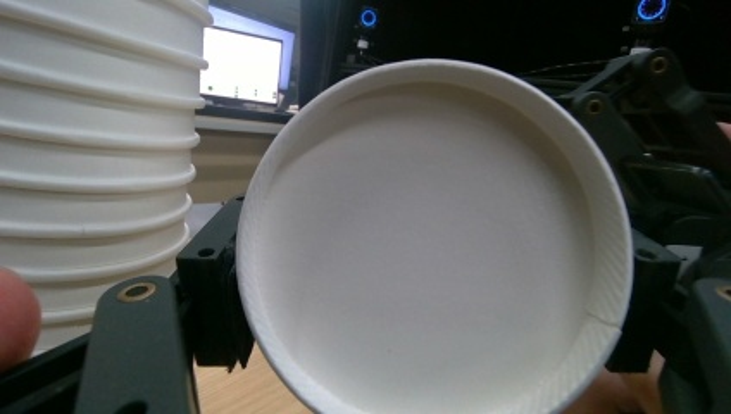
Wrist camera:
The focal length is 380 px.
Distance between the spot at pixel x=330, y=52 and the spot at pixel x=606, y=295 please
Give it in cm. around 158.5 centimetres
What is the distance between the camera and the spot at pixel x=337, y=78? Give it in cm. around 155.9 centimetres
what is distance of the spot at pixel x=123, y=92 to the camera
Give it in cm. around 11.3 centimetres
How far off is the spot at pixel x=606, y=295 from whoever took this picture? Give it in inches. around 3.0 inches
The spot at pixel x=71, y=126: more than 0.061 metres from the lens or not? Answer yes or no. yes
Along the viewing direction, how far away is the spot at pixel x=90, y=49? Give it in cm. around 10.6 centimetres
